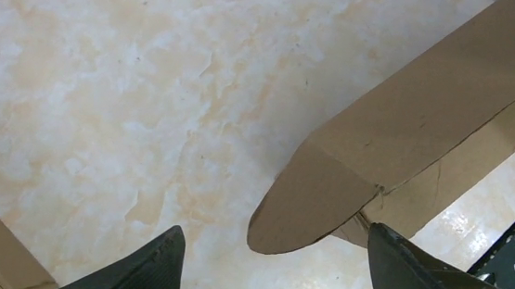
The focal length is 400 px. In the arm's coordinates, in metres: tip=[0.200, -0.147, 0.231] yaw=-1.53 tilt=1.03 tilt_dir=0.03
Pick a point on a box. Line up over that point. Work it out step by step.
Box: at (388, 163)
Going straight down, the gripper lands at: (278, 235)
Gap right in the image ≈ 0.041 m
Gap up in the image ≈ 0.026 m
Image right, in the arm's axes = (cos(yaw), sin(yaw)) = (cos(-1.53), sin(-1.53)) = (0.041, -0.999)
Image up, in the arm's axes = (-sin(yaw), cos(yaw)) = (0.999, 0.041)
Move = gap right × image right + gap up × image up = 0.041 × (0.041, -0.999) + 0.026 × (0.999, 0.041) = (0.028, -0.040) m
New position = tip + move = (0.200, -0.147) + (0.028, -0.040) = (0.228, -0.187) m
Length of the move = √(0.028² + (-0.040)²) = 0.049 m
Already lined up (within 0.02 m)? 0.049 ≥ 0.02, so no
